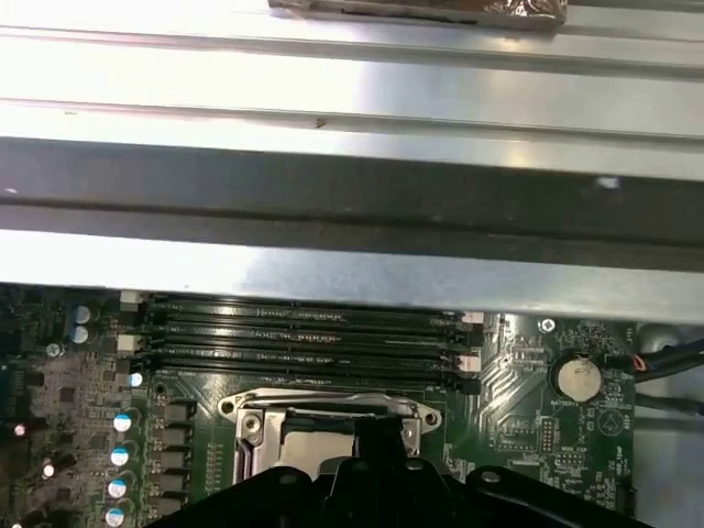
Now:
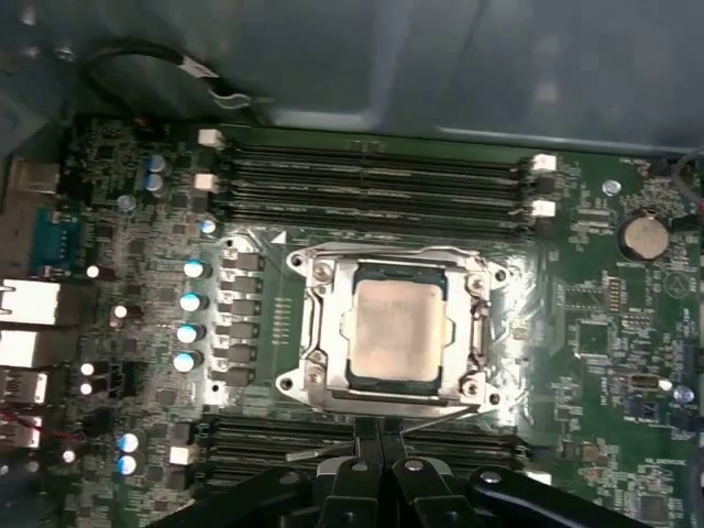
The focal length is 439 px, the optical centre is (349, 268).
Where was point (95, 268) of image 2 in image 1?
[22, 427]
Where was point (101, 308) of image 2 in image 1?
[34, 457]
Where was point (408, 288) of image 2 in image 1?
[337, 439]
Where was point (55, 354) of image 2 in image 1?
out of view
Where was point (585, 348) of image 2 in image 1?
hidden
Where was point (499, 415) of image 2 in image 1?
out of view
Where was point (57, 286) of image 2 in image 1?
out of view
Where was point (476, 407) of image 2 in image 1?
out of view
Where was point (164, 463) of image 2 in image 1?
out of view
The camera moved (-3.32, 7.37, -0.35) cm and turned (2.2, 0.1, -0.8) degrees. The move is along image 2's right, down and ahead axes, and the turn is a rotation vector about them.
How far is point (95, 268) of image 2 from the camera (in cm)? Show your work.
In image 1: (22, 427)
Lens distortion: small
Corrected for the turn = (22, 427) rotated by (-2.2, -0.1, 0.8) degrees = (14, 442)
Shift in y = 442 - 268 = 174 px
Pixels from centre = 442 - 268 = 174 px
Depth = (focal length × move down - pixels from centre × move ahead) / shift = (439 × 7.37 - 174 × (-0.35)) / 174 = (3235.43 - (-60.9)) / 174 = 3296.33 / 174 = 18.9 cm
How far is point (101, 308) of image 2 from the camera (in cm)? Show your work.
In image 1: (34, 457)
Lens distortion: small
Corrected for the turn = (34, 457) rotated by (-2.2, -0.1, 0.8) degrees = (25, 473)
Shift in y = 473 - 308 = 165 px
Pixels from centre = 473 - 268 = 205 px
Depth = (focal length × move down - pixels from centre × move ahead) / shift = (439 × 7.37 - 205 × (-0.35)) / 165 = (3235.43 - (-71.75)) / 165 = 3307.18 / 165 = 20.0 cm
